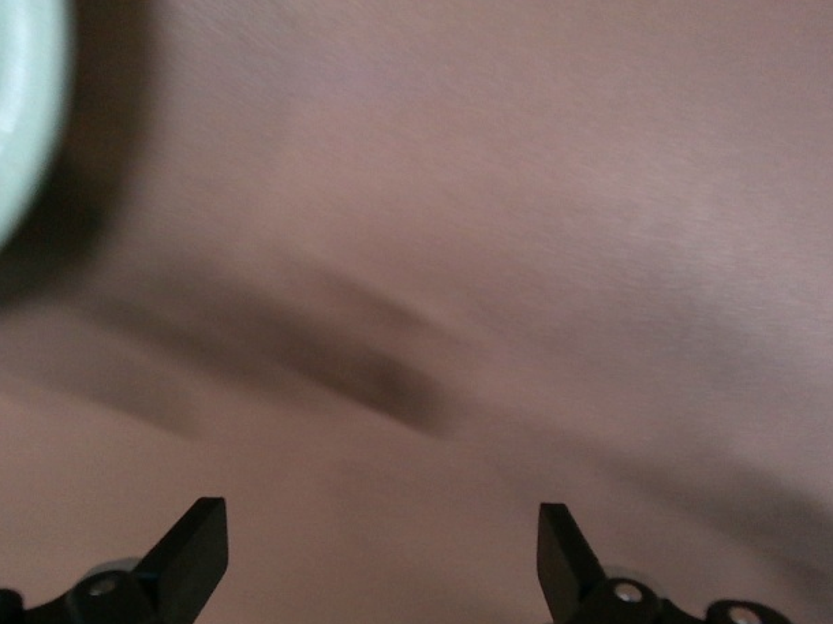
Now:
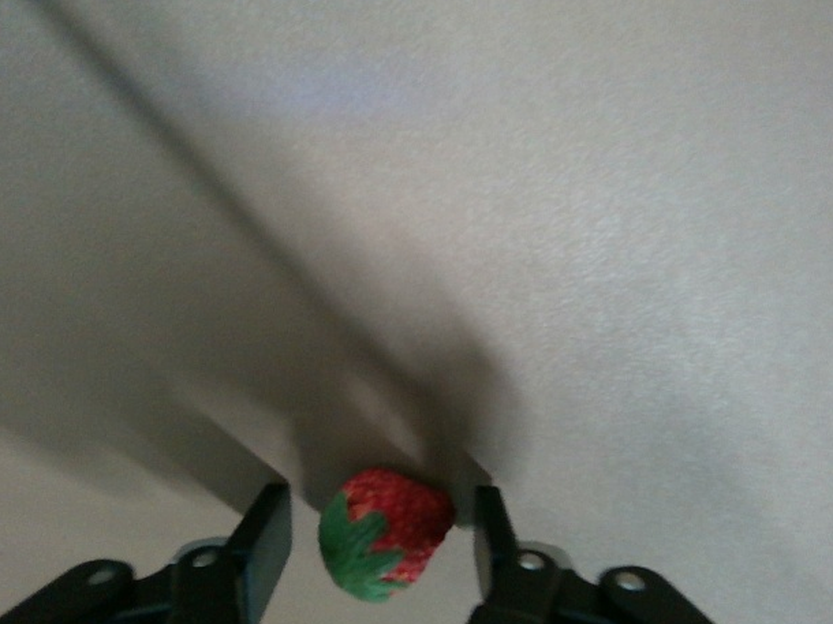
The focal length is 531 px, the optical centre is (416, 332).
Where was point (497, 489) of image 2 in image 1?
on the gripper
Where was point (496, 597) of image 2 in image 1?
on the gripper
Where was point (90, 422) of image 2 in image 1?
out of view
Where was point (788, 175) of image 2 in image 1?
out of view
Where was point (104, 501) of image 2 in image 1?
out of view
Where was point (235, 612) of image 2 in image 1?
on the gripper
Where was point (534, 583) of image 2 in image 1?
on the gripper
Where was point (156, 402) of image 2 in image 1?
out of view
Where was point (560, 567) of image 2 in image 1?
on the gripper
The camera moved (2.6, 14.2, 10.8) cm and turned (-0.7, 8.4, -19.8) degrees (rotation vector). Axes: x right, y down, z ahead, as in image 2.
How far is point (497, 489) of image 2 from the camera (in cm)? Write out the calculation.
Match in image 1: it moves with the camera, so can't triangulate
Depth by eye ≈ 15.3 cm
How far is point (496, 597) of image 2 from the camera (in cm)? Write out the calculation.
Match in image 1: it moves with the camera, so can't triangulate
Depth by eye ≈ 9.7 cm
